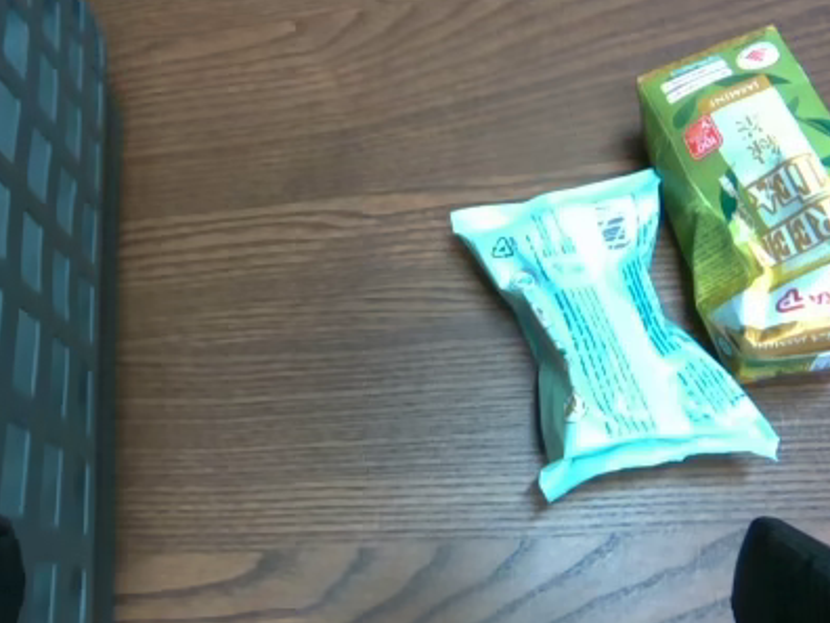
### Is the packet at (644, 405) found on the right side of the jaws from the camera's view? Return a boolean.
true

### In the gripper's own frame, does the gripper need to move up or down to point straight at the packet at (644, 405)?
down

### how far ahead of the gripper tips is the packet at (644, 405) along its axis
127 millimeters

